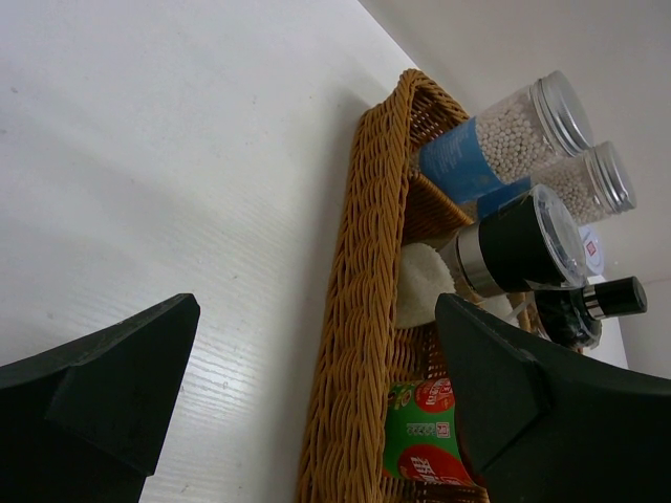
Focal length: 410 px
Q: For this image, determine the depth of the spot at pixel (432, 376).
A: The depth is 0.318 m.
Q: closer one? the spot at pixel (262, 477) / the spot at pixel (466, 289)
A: The spot at pixel (262, 477) sits closer.
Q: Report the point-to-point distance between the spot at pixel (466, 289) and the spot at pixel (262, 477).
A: It's about 0.163 m.
